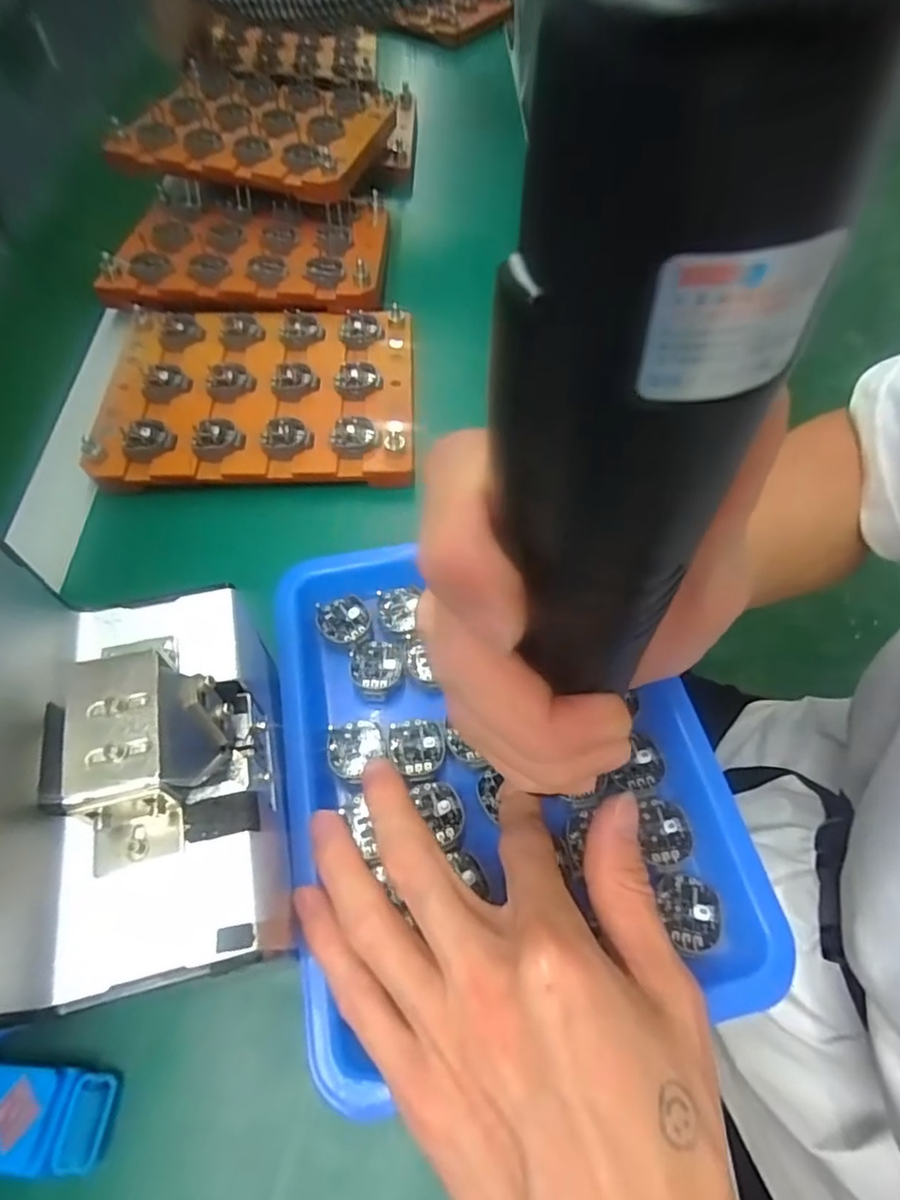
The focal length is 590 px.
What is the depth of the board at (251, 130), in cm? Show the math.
Opposite edges: (116, 129), (378, 160)
Real span ≈ 21.2 cm
Apparent span = sqrt((378 - 116)^2 + (160 - 129)^2) = 264 px
Distance from the camera = focal length * real span / apparent span = 590 * 21.2 / 264 = 47.4 cm
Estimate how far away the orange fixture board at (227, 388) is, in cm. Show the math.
Opposite edges: (98, 407), (414, 405)
Real span ≈ 19.8 cm
Apparent span = sqrt((414 - 98)^2 + (407 - 405)^2) = 316 px
Distance from the camera = focal length * real span / apparent span = 590 * 19.8 / 316 = 37.0 cm
